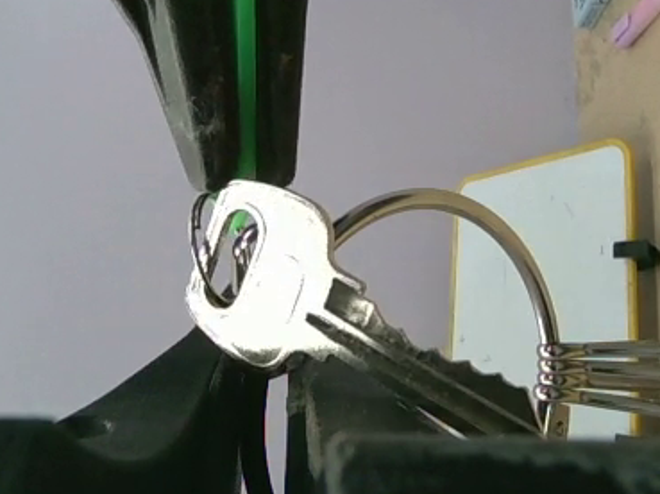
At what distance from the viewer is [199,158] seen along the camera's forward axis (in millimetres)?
97

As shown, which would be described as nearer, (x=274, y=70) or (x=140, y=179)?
(x=274, y=70)

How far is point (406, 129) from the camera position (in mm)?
799

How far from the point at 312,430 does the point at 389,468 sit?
0.140 feet

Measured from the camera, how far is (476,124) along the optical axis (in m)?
0.803

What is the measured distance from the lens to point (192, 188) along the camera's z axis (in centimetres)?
77.8

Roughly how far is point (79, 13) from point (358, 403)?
0.879 m

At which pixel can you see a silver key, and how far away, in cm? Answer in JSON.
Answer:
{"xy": [262, 281], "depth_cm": 9.6}

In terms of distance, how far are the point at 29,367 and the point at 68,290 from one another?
87 millimetres

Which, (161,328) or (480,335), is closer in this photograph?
(480,335)

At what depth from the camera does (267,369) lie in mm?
98

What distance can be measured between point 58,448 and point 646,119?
2.113 ft

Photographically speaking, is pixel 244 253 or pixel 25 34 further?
pixel 25 34

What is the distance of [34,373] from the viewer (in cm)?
72.7

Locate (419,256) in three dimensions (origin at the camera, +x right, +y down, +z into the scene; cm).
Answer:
(9.6, 0.9, 76.0)

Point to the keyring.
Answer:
[510, 237]

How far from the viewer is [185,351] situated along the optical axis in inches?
4.06

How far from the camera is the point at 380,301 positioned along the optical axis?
0.747 meters

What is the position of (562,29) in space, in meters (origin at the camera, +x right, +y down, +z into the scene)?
(0.286, -0.268, 0.839)
